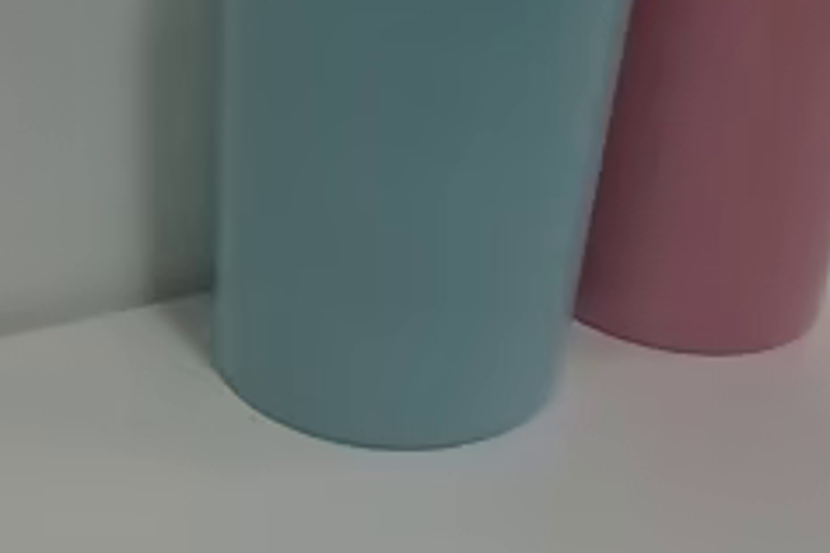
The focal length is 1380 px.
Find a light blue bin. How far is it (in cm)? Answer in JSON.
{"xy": [422, 64], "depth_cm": 47.1}
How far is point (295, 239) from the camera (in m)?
0.512
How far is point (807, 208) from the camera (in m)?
0.623
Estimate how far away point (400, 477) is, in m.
0.529
